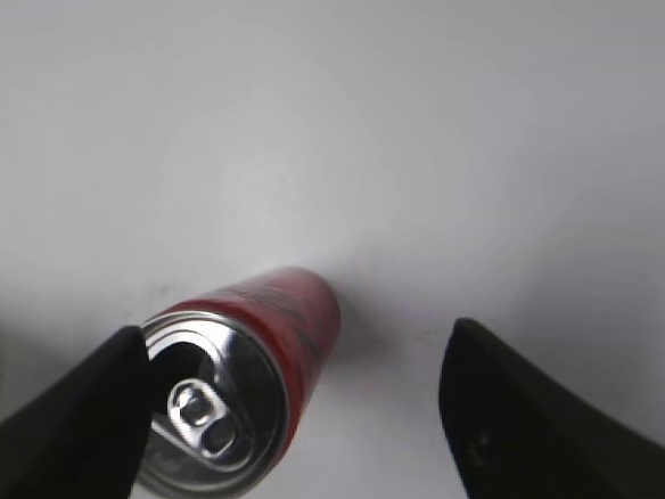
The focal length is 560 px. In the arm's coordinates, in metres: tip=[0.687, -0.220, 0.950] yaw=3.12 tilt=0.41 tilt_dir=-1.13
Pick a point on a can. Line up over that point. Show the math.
Can: pixel (235, 382)
Where the gripper would land: (313, 345)
Gap right in the image ≈ -0.016 m
Gap up in the image ≈ -0.004 m
Image right, in the arm's axes = (cos(yaw), sin(yaw)) = (cos(3.12), sin(3.12)) = (-1.000, 0.022)
Image up, in the arm's axes = (-sin(yaw), cos(yaw)) = (-0.022, -1.000)
Move = gap right × image right + gap up × image up = -0.016 × (-1.000, 0.022) + (-0.004) × (-0.022, -1.000) = (0.016, 0.004) m
New position = tip + move = (0.687, -0.220) + (0.016, 0.004) = (0.703, -0.216) m
Distance to move = √(0.016² + 0.004²) = 0.016 m
Lined up to begin with (within 0.02 m)? 0.016 < 0.02, so yes
